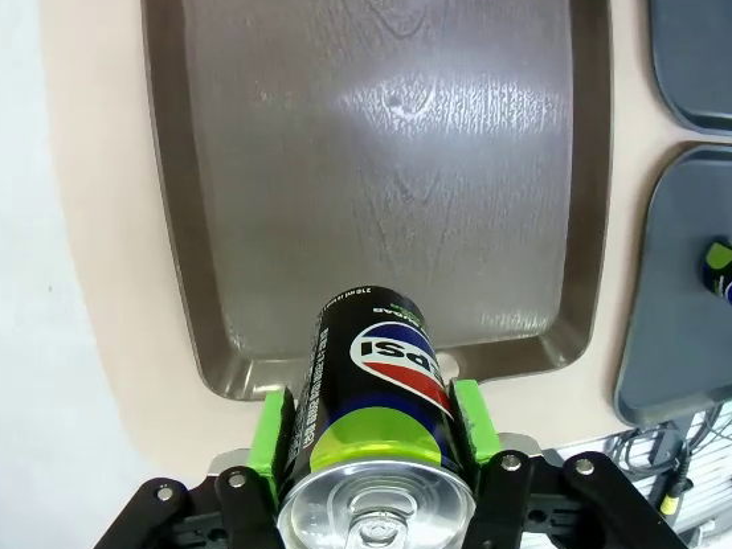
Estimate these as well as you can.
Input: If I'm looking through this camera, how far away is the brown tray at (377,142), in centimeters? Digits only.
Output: 29.3
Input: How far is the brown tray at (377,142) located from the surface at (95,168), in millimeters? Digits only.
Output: 189
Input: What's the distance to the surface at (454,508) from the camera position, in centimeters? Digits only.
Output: 10.0
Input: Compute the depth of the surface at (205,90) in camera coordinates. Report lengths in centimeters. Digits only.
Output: 27.0
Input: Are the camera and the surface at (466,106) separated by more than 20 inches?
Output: nope
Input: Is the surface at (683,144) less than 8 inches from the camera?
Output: nope
